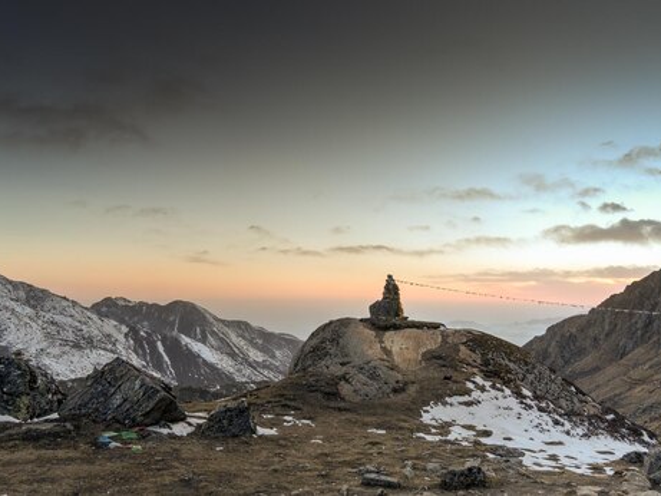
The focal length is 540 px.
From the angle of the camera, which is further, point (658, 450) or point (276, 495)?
point (658, 450)

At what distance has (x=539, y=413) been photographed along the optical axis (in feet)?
132

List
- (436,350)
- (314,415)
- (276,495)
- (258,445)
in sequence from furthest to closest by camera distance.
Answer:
1. (436,350)
2. (314,415)
3. (258,445)
4. (276,495)

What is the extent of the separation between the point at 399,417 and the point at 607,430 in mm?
17154

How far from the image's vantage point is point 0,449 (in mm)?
22798

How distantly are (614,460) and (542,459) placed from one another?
16.0 ft

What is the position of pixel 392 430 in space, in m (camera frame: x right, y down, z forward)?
(3.91, 11.53, 33.32)

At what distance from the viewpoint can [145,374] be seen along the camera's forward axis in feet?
98.7

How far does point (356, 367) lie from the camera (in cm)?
4469

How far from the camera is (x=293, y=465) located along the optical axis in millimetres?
22477

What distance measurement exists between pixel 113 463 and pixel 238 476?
497cm

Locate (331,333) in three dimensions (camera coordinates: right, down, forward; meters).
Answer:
(0.25, 9.15, 56.81)

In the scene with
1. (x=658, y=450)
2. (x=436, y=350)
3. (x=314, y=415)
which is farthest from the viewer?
(x=436, y=350)

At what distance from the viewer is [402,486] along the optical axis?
62.3 feet

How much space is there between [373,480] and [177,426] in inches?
496

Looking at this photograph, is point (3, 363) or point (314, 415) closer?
point (3, 363)

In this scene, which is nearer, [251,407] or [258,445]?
[258,445]

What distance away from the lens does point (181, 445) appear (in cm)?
2479

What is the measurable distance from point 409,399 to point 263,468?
69.8ft

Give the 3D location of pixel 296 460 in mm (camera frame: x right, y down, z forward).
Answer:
(-1443, 9278, 23397)

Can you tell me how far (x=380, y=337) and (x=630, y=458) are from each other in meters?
31.1

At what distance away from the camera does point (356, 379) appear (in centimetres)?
4298

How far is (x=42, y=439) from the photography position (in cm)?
2423
